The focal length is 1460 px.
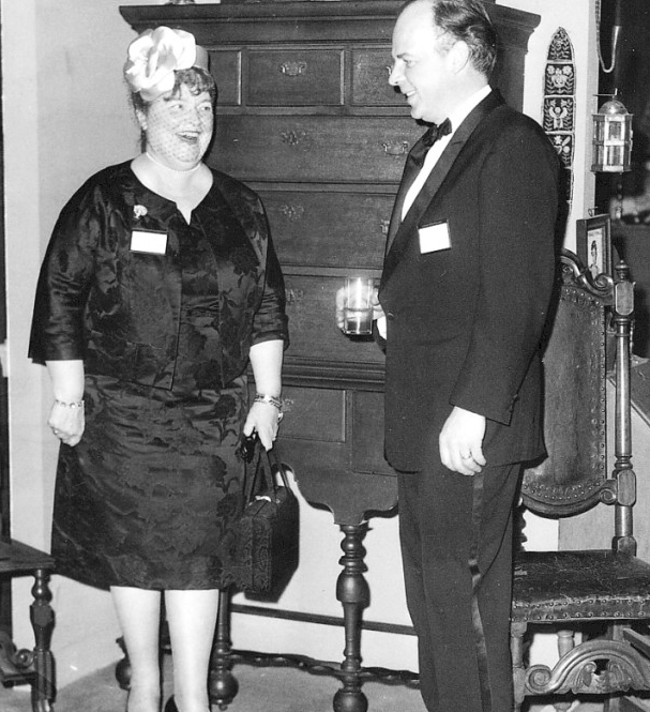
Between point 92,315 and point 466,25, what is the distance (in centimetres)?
121

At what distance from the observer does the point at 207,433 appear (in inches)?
147

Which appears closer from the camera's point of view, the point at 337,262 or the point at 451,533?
the point at 451,533

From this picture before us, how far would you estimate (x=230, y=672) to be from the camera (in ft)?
14.7

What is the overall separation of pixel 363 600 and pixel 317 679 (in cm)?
54

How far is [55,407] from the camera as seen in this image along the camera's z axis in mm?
3659

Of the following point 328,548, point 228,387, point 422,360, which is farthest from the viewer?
point 328,548

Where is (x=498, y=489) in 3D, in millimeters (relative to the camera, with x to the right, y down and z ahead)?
(378, 291, 3192)

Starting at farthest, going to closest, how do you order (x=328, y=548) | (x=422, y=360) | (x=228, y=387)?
1. (x=328, y=548)
2. (x=228, y=387)
3. (x=422, y=360)

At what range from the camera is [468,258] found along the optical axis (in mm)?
3109

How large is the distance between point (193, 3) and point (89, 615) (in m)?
1.85

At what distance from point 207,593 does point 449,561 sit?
82 cm

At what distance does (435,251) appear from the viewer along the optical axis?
3132mm

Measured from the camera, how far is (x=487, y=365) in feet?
9.93

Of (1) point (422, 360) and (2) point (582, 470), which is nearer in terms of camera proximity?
(1) point (422, 360)

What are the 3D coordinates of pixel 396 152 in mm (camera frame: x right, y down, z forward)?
(190, -540, 3841)

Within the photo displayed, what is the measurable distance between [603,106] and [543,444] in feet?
4.19

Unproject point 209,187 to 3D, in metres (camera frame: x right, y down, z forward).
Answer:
(-0.30, -0.44, 3.76)

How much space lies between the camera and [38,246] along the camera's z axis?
13.5 ft

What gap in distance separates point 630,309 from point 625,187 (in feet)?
13.7

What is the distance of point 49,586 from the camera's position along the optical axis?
13.0ft

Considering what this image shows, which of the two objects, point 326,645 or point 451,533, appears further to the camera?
point 326,645

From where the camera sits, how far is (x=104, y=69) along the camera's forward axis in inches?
168
